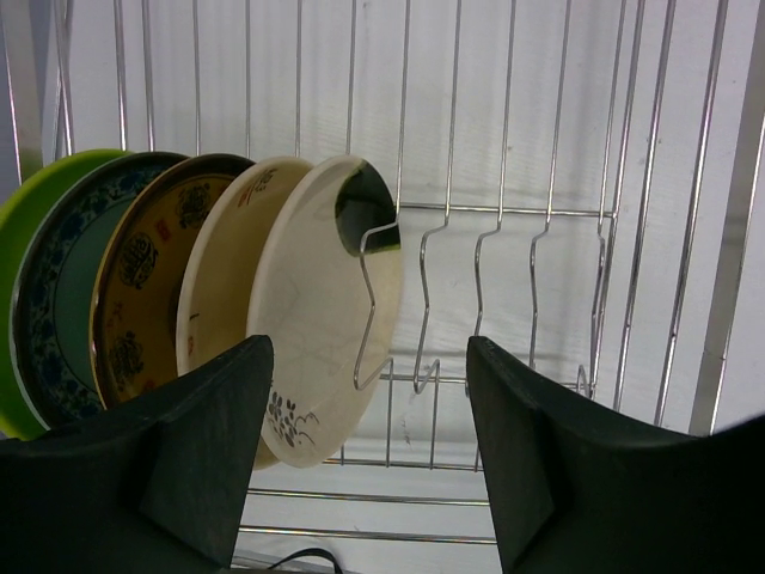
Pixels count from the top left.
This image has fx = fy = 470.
Query: Let me know the depth of the blue-flowered plate located at <65, 251>. Answer in mm. Leave out the unit.
Result: 172
Query: Looking at the image, does the blue-flowered plate located at <65, 251> sit to the right of the end effector? (Y/N)
Result: N
Query: Is the green plate located at <28, 206> inside 270 millimetres of the manipulator's finger tips? (Y/N)
Result: Y
